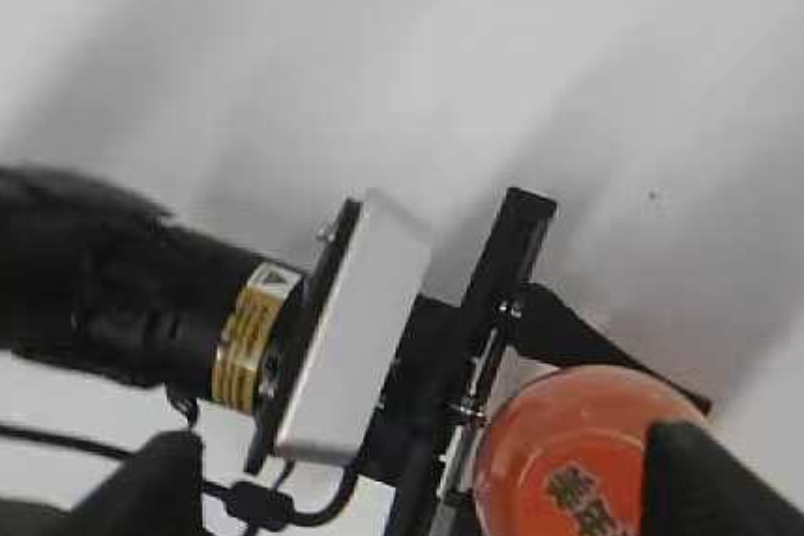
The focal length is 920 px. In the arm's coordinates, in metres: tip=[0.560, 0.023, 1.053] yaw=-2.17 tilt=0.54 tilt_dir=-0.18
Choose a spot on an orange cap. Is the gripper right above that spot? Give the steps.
Orange cap: pixel (557, 488)
Where the gripper would land: (510, 437)
Offset right in the image ≈ 0.013 m
Offset up in the image ≈ -0.005 m
Image right, in the arm's axes = (cos(yaw), sin(yaw)) = (cos(-2.17), sin(-2.17)) = (-0.564, -0.826)
Image up, in the arm's axes = (-sin(yaw), cos(yaw)) = (0.826, -0.564)
Move = offset right × image right + offset up × image up = 0.013 × (-0.564, -0.826) + (-0.005) × (0.826, -0.564) = (-0.011, -0.008) m
Goal = tip + move = (0.560, 0.023) + (-0.011, -0.008) = (0.549, 0.015) m
Distance to move = √((-0.011)² + (-0.008)²) = 0.014 m
Lined up (within 0.02 m)? 0.014 < 0.02, so yes
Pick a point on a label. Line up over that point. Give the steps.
Label: pixel (270, 285)
Where the gripper would land: (510, 437)
Offset right in the image ≈ -0.093 m
Offset up in the image ≈ 0.042 m
Image right, in the arm's axes = (cos(yaw), sin(yaw)) = (cos(-2.17), sin(-2.17)) = (-0.564, -0.826)
Image up, in the arm's axes = (-sin(yaw), cos(yaw)) = (0.826, -0.564)
Move = offset right × image right + offset up × image up = -0.093 × (-0.564, -0.826) + 0.042 × (0.826, -0.564) = (0.087, 0.053) m
Goal = tip + move = (0.560, 0.023) + (0.087, 0.053) = (0.647, 0.076) m
Distance to move = √(0.087² + 0.053²) = 0.102 m
Lined up before the move (within 0.02 m)? 0.102 ≥ 0.02, so no
